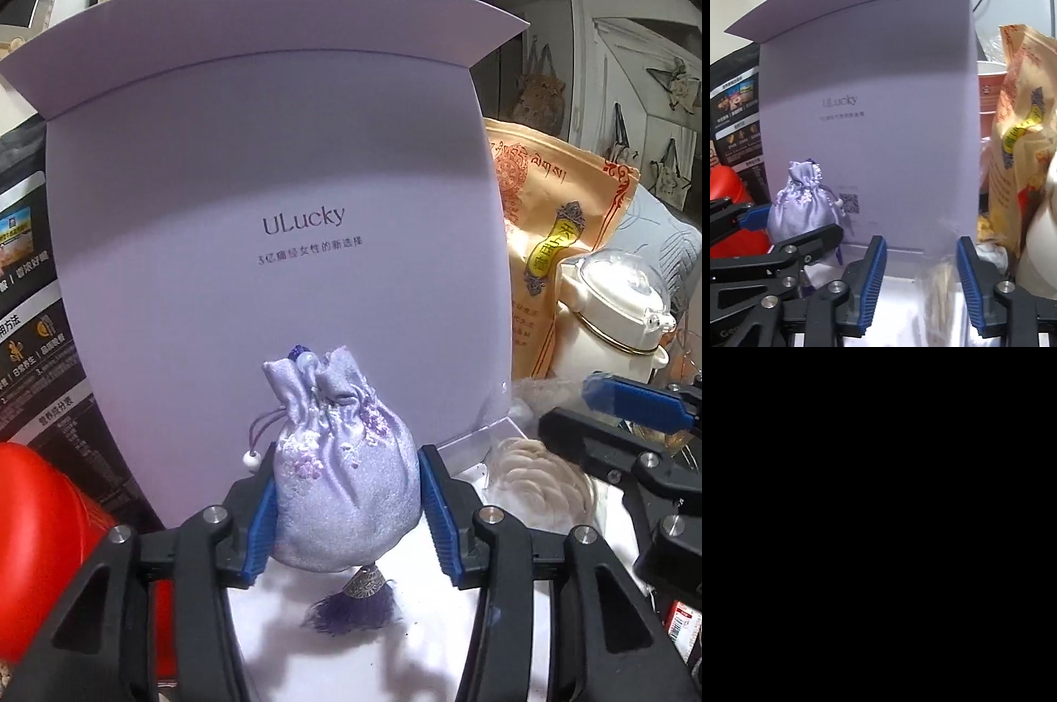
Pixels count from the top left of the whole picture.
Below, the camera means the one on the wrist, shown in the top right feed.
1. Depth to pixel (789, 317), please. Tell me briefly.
6.7 centimeters from the camera.
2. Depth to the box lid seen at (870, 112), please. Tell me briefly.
18.0 centimeters from the camera.
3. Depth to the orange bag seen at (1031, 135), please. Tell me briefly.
12.4 centimeters from the camera.
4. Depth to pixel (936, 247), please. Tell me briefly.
18.9 centimeters from the camera.
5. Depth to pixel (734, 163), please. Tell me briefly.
25.1 centimeters from the camera.
